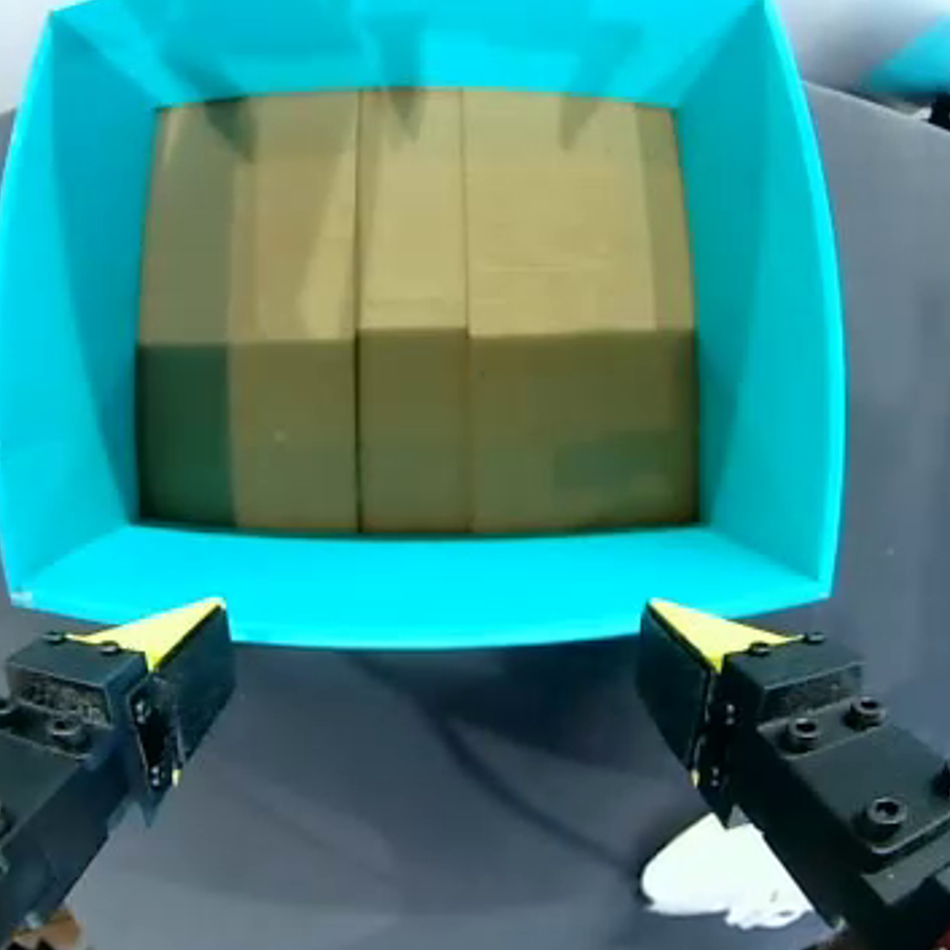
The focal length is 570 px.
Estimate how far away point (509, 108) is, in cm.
33.1
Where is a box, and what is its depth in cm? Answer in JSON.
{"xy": [415, 353], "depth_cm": 33.2}
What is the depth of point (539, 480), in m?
0.333
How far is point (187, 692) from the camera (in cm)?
8.1
